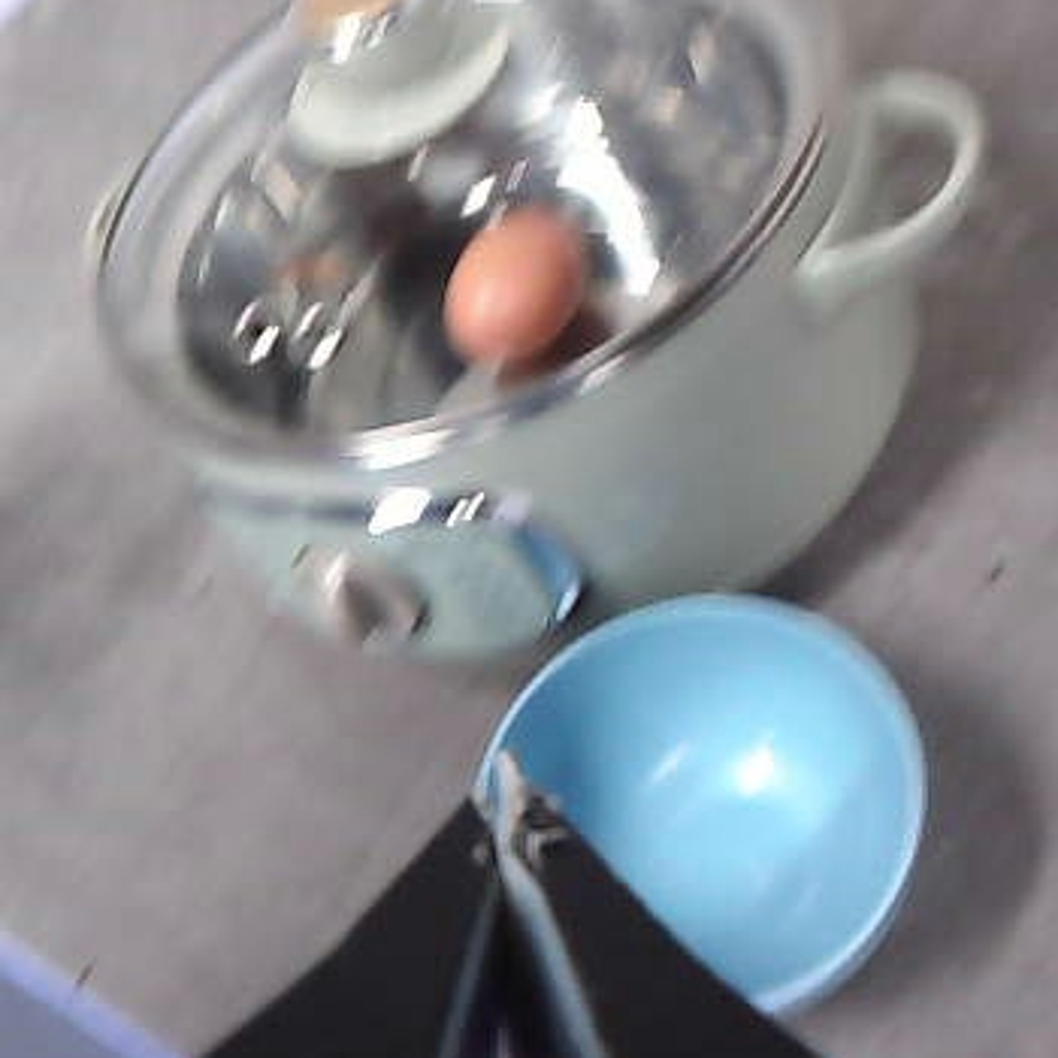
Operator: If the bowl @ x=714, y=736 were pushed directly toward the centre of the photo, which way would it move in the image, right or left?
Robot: left
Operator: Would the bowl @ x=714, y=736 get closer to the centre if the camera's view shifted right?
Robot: yes
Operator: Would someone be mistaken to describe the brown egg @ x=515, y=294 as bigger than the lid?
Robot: yes
